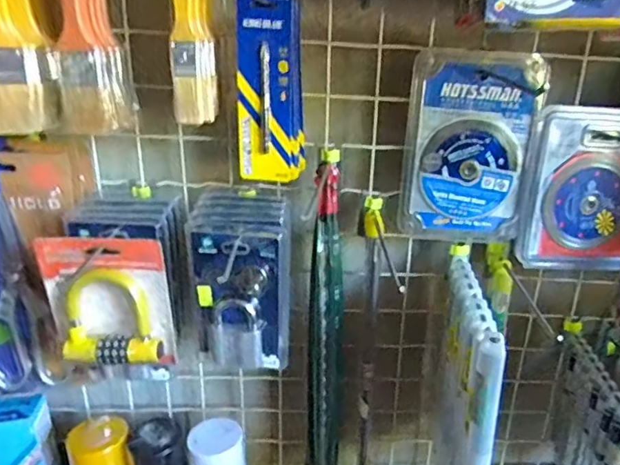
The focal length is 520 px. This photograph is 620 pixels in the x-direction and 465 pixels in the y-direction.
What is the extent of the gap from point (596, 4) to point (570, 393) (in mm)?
464

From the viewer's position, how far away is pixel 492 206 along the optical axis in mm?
542

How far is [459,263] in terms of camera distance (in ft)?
1.856

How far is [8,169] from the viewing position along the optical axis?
0.536m

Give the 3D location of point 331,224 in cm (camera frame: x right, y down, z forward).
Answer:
(2.4, -0.8, 54.4)

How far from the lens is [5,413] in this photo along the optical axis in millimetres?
644

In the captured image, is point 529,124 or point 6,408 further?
point 6,408

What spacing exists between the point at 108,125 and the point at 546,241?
0.452 m

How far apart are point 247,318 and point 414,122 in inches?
10.04

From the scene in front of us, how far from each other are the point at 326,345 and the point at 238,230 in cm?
18.1

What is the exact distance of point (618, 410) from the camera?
485 mm

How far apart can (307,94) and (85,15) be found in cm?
22.4

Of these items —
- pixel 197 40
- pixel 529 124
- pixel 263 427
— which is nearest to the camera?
pixel 197 40

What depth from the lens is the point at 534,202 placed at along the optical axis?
0.535 m

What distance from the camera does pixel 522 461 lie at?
72.9 centimetres

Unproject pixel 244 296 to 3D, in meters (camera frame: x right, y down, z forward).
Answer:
(-0.059, 0.060, 0.493)

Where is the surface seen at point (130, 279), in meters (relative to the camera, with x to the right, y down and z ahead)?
(-0.159, 0.042, 0.490)

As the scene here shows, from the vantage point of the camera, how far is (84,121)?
476 millimetres

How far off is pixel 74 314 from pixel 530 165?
0.467m

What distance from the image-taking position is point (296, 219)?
1.982ft

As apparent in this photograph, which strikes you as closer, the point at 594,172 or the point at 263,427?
the point at 594,172

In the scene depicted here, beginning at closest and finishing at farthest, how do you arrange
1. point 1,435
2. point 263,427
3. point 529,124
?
point 529,124, point 1,435, point 263,427

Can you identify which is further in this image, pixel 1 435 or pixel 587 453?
pixel 1 435
